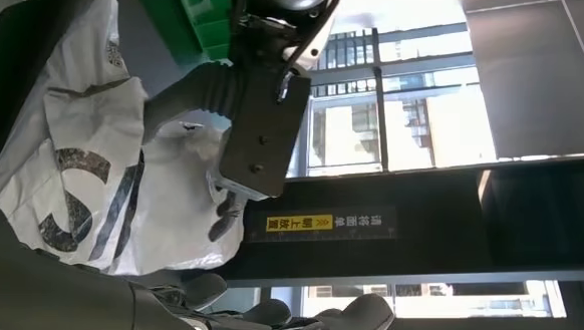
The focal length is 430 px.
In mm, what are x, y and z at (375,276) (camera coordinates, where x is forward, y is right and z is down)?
(519, 101, 135)

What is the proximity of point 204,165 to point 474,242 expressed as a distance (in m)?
0.329

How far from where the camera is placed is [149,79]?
1.761 ft

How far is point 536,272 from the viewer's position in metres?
0.486

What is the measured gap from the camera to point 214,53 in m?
0.817

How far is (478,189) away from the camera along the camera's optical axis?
1.808ft

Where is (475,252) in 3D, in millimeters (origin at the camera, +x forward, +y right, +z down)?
(510, 215, 103)

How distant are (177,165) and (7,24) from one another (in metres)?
0.185

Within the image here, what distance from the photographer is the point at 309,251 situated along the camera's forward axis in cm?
55.2

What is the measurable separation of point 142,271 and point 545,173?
493 mm

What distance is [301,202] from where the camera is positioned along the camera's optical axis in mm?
592

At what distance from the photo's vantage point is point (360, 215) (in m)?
0.564

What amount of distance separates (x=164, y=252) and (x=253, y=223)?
163mm

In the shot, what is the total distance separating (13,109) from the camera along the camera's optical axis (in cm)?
33.7

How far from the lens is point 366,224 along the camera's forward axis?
0.556 meters

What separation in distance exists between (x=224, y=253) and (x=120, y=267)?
5.19 inches

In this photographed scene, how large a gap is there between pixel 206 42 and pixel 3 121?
1.666ft

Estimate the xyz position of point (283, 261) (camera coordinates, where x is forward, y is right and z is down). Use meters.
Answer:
(0.552, -0.012, 0.125)
